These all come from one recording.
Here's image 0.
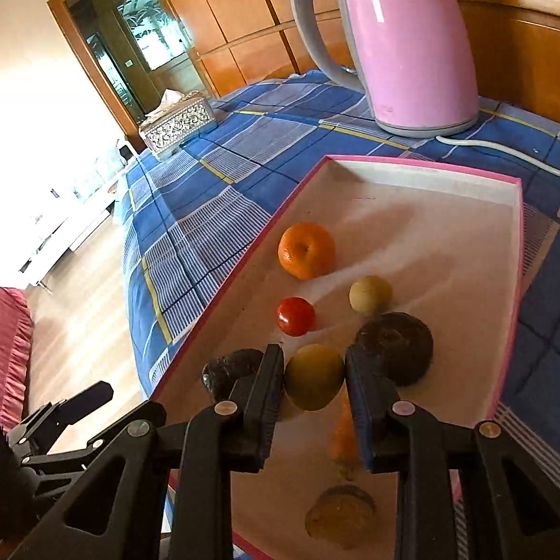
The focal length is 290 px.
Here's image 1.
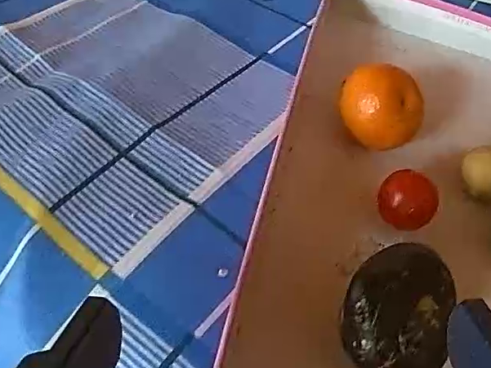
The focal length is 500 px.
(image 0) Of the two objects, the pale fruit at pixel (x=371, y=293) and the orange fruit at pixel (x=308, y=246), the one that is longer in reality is the orange fruit.
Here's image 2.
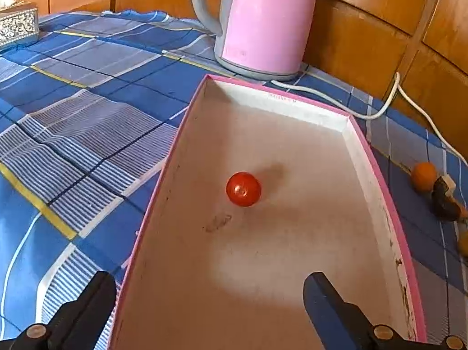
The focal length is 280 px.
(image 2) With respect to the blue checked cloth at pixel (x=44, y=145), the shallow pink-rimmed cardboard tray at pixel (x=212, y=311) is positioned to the right in the frame.
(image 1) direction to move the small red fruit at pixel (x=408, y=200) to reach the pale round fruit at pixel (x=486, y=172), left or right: right
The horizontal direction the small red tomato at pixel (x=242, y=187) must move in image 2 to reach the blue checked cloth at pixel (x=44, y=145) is left.
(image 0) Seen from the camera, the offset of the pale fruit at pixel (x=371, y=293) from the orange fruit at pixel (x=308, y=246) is 3.8 cm right, 3.1 cm down and 2.6 cm back.
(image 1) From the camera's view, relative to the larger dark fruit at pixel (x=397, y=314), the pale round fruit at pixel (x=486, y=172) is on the right.
